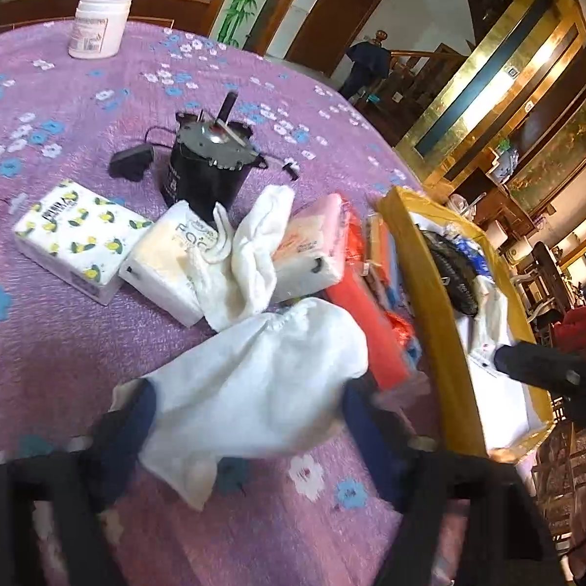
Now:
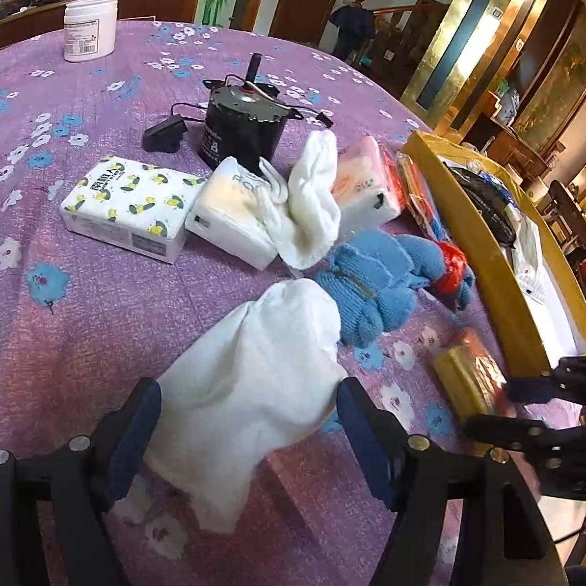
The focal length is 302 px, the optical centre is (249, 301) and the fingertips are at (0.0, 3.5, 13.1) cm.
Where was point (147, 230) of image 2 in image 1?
[83, 272]
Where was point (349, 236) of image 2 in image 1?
[285, 297]
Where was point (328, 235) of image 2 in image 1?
[255, 304]
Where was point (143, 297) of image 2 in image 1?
[73, 334]
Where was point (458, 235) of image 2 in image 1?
[416, 302]
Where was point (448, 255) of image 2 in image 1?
[393, 326]
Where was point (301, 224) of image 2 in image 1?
[238, 283]
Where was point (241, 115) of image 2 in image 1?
[201, 159]
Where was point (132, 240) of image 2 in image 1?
[71, 276]
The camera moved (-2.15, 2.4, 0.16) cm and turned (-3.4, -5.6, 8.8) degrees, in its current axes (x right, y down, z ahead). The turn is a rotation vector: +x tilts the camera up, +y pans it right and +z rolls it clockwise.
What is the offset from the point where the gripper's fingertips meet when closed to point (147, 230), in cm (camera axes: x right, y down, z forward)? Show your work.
Match in image 1: (83, 272)
Lens distortion: too large to triangulate
Estimated depth ≈ 14.0 cm
Right of the camera ≈ -5.0 cm
Down from the camera ≈ -3.5 cm
Offset = (right, down, depth) - fingertips = (-5.0, -3.5, 14.0) - (0.0, 3.5, 13.1) = (-5.0, -7.0, 0.9) cm
Would the fingertips close on that exact spot? no
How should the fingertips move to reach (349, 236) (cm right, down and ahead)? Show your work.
Match in image 1: (285, 297)
Lens distortion: too large to triangulate
Estimated depth ≈ 16.7 cm
Right of the camera ≈ 5.9 cm
Down from the camera ≈ -3.8 cm
Offset = (right, down, depth) - fingertips = (5.9, -3.8, 16.7) - (0.0, 3.5, 13.1) = (5.9, -7.3, 3.6) cm
Would the fingertips close on that exact spot? no
